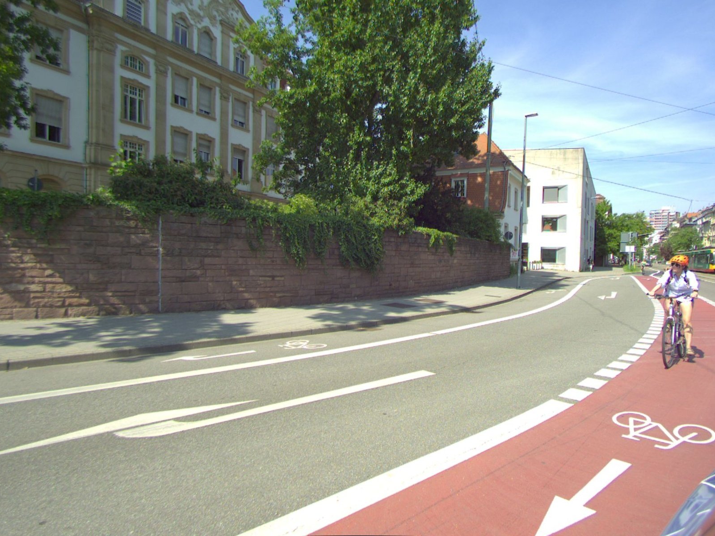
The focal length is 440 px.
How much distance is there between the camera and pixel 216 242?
1108 cm

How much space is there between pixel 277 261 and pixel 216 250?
174 centimetres

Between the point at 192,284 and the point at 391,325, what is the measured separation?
490 centimetres

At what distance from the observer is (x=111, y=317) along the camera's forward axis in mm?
9536

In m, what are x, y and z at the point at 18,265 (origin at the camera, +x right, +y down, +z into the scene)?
(-6.82, -0.04, 8.98)

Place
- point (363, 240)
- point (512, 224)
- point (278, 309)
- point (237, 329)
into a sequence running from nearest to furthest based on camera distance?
point (237, 329)
point (278, 309)
point (363, 240)
point (512, 224)

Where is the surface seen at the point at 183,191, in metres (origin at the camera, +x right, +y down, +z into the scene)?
(-4.26, -1.80, 10.86)

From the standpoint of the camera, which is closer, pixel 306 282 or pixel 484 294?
pixel 306 282

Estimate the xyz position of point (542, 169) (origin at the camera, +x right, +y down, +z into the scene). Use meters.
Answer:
(21.73, -11.14, 51.76)

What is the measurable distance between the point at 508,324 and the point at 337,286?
5222 millimetres

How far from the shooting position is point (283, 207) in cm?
1475

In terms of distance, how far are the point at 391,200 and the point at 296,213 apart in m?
7.52

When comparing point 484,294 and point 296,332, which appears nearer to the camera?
point 296,332

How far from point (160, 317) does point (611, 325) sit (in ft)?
34.3

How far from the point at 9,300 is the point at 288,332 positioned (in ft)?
18.4

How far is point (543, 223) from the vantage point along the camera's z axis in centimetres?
5191

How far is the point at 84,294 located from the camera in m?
9.55

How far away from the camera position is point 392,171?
1929 centimetres

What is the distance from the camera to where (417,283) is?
56.2 feet

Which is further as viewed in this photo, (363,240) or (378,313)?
(363,240)

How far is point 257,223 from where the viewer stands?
11583 mm

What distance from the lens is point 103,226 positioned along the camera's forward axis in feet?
31.8

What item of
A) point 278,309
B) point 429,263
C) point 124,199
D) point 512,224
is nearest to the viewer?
point 124,199
